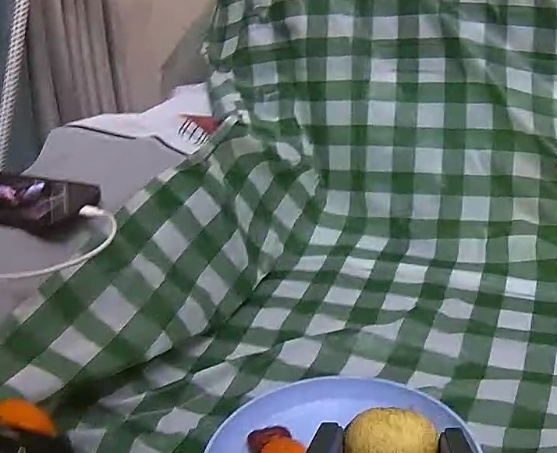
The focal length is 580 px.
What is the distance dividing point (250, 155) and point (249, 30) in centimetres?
23.4

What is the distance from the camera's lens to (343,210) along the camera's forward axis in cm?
74.9

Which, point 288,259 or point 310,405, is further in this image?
point 288,259

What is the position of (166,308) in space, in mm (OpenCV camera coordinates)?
(-100, 70, 507)

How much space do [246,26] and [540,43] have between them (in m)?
0.393

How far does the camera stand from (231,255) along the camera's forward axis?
0.611 metres

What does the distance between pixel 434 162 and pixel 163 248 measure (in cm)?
34.7

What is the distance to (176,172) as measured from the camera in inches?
23.67

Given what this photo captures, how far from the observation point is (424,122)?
0.703 meters

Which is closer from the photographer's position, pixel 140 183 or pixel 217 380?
pixel 217 380

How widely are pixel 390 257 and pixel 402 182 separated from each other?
0.102 metres

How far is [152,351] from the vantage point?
1.554 feet

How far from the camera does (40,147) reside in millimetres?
998

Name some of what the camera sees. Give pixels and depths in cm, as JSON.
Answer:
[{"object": "yellow-brown fruit", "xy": [391, 450], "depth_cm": 12.4}]

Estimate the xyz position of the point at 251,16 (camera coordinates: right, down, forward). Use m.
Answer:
(-0.047, -0.296, 0.788)

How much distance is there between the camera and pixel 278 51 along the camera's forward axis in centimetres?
77.4

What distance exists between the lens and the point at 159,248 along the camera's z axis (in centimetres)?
55.4

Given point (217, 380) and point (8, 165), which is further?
point (8, 165)
